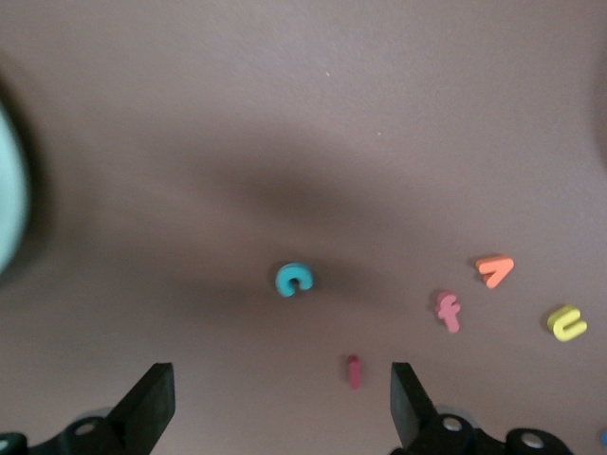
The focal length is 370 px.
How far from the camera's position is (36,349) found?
0.28 metres

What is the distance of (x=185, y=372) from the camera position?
295mm

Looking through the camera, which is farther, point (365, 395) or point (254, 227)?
point (365, 395)

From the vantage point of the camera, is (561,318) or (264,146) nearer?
(264,146)

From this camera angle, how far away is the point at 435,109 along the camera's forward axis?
9.17 inches

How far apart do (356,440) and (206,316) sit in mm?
178

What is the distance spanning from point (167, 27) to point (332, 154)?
123 mm

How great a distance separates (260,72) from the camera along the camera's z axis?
0.22m

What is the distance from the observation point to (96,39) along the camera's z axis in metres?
0.21

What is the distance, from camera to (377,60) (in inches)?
8.75

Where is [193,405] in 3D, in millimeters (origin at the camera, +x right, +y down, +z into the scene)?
(-94, 146, 307)

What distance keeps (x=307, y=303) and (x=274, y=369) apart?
0.216ft

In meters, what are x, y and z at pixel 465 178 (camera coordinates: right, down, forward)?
(0.108, -0.036, 0.249)

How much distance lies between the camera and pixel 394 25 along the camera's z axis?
216mm

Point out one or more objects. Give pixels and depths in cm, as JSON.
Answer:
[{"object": "green plate", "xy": [9, 190], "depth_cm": 22.7}]

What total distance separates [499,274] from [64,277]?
0.32m

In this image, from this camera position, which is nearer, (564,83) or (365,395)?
(564,83)

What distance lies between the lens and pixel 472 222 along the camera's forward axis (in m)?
0.26
